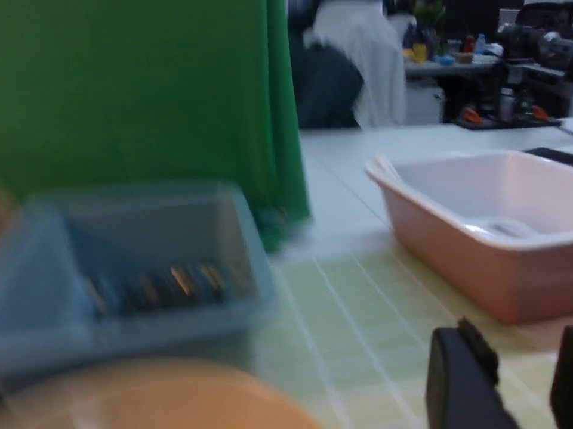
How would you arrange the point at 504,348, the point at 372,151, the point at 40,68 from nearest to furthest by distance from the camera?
the point at 504,348, the point at 40,68, the point at 372,151

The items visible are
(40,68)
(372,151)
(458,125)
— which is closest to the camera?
(40,68)

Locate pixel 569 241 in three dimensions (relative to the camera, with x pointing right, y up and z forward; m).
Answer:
(0.230, -0.022, 0.432)

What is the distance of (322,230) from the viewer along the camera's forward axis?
753 millimetres

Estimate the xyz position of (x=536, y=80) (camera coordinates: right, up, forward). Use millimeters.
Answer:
(603, 323, 1289)

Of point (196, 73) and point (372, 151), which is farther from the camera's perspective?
point (372, 151)

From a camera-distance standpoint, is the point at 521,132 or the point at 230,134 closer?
the point at 230,134

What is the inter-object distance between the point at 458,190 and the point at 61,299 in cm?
49.5

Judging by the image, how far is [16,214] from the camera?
23.25 inches

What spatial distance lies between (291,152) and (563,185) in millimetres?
327

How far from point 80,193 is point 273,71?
25.5 centimetres

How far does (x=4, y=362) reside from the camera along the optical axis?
36.3 cm

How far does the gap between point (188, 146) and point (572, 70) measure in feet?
3.099

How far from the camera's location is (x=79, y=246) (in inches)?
23.47

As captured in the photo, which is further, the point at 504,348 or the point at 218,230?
the point at 218,230

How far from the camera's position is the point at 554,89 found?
1.243 m

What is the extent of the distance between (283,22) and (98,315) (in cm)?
35.1

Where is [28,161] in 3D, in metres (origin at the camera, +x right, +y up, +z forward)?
(-0.273, 0.057, 0.595)

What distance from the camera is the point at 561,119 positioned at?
4.452 ft

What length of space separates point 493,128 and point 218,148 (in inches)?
36.80

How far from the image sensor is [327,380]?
0.445 metres

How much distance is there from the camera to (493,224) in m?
0.704

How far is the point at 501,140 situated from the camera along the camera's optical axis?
1213mm
